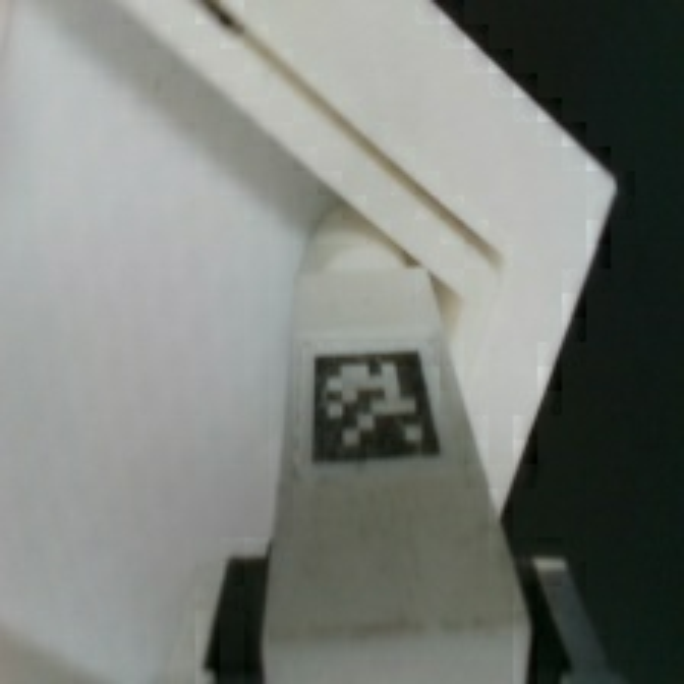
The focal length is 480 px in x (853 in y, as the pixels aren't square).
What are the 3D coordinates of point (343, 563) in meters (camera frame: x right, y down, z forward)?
(0.000, 0.017, 0.065)

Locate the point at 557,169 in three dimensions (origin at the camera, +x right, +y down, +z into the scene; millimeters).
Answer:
(49, -22, 112)

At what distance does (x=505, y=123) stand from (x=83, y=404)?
0.413 ft

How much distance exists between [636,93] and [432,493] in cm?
10.9

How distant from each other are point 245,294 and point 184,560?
0.06 metres

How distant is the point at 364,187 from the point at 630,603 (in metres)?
0.14

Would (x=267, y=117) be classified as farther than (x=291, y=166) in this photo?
No

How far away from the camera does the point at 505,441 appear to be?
4.91 inches

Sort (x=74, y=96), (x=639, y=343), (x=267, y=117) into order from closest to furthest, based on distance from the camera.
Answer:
(x=267, y=117), (x=74, y=96), (x=639, y=343)

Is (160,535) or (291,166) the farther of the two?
(160,535)

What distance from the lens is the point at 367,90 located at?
107mm

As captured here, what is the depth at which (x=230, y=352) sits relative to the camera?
144 mm

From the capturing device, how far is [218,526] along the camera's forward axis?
6.13 inches

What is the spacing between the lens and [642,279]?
0.489 feet

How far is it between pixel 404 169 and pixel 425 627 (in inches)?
2.58

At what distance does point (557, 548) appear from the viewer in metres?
0.17

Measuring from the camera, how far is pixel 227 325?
143mm

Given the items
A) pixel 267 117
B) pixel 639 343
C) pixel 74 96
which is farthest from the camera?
pixel 639 343

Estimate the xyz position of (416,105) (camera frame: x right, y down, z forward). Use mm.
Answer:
(16, -29, 108)

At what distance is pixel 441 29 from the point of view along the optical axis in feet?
0.34

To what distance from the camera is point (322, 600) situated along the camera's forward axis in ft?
0.20

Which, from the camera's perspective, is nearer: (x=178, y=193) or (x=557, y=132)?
(x=557, y=132)

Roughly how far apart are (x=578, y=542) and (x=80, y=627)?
0.17 meters
